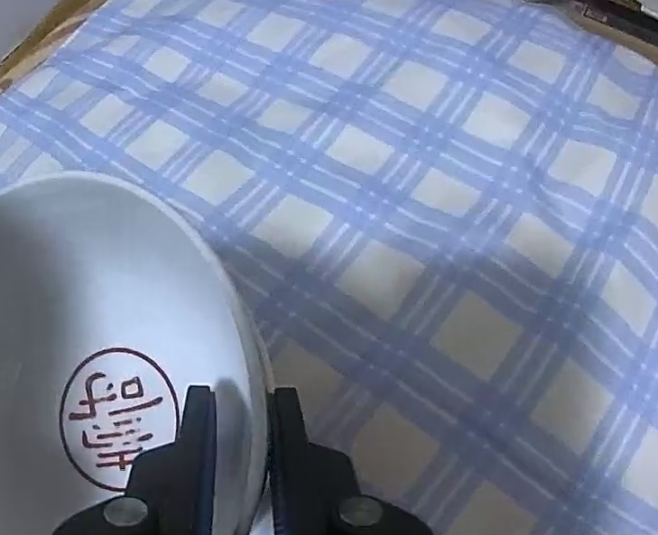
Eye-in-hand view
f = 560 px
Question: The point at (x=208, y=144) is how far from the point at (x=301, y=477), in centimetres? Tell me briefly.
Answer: The distance separating the point at (x=301, y=477) and the point at (x=208, y=144) is roughly 23.5cm.

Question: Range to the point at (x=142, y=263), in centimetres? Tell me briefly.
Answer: The camera sees the point at (x=142, y=263) at a depth of 13.4cm.

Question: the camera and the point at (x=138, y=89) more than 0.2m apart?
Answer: Yes.

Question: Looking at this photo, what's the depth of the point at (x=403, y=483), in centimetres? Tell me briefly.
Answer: The distance between the lens and the point at (x=403, y=483) is 19.7cm.

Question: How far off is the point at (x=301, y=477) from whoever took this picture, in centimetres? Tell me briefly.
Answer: Measured from the camera, the point at (x=301, y=477) is 9.1cm away.

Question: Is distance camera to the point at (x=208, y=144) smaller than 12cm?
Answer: No.

